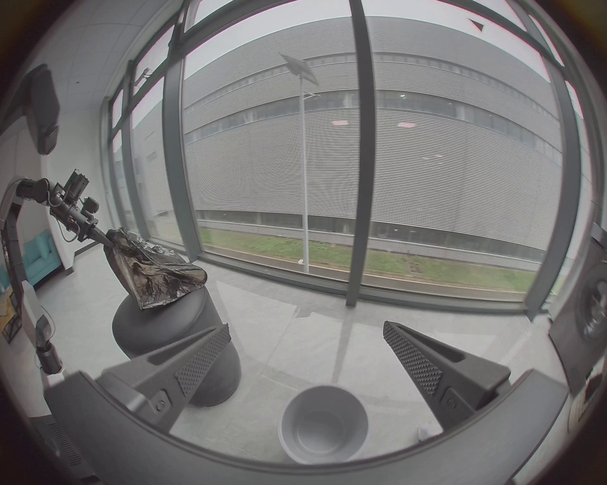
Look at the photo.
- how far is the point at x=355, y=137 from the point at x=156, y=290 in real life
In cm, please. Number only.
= 93.7
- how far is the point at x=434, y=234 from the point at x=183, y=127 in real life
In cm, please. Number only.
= 189.3
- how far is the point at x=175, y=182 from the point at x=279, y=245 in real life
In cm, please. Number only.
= 104.5
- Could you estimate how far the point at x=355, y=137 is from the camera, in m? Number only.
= 0.653
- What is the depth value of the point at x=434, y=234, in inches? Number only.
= 27.2
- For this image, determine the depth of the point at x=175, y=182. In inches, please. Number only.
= 43.4
